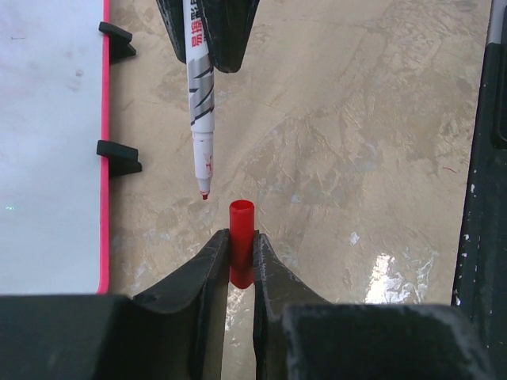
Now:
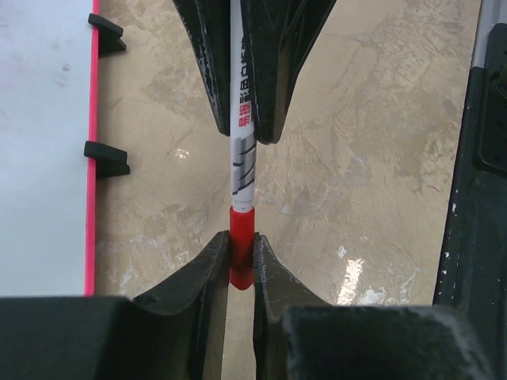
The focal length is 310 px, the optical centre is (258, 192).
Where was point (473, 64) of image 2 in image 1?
[488, 41]
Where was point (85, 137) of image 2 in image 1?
[98, 137]
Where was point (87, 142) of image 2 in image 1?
[99, 141]
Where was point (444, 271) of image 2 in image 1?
[464, 254]
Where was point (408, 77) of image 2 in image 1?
[418, 60]
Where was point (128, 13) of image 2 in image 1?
[138, 20]
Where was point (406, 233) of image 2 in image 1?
[422, 216]
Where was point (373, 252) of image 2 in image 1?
[387, 237]
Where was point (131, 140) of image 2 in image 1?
[143, 139]
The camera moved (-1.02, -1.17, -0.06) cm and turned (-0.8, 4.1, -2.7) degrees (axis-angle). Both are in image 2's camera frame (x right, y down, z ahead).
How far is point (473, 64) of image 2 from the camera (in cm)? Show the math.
Same point in image 1: (488, 41)
Lens distortion: small
Without the rotation = (488, 41) rotated by (0.8, -4.1, 2.7) degrees = (463, 53)
Parallax in y = 53 - 64 = -11 px
Pixels from centre = 53 - 192 = -139 px
Depth = (focal length · move down - pixels from centre · move ahead) / parallax = (310 · (-1.17) - (-139) · (-0.06)) / (-11) = (-362.7 - 8.34) / (-11) = -371.04 / (-11) = 33.7 cm
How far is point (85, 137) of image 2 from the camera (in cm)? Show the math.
Same point in image 1: (98, 137)
Lens distortion: small
Without the rotation = (98, 137) rotated by (0.8, -4.1, 2.7) degrees = (71, 122)
Parallax in y = 122 - 137 = -15 px
Pixels from centre = 122 - 192 = -70 px
Depth = (focal length · move down - pixels from centre · move ahead) / parallax = (310 · (-1.17) - (-70) · (-0.06)) / (-15) = (-362.7 - 4.2) / (-15) = -366.9 / (-15) = 24.5 cm
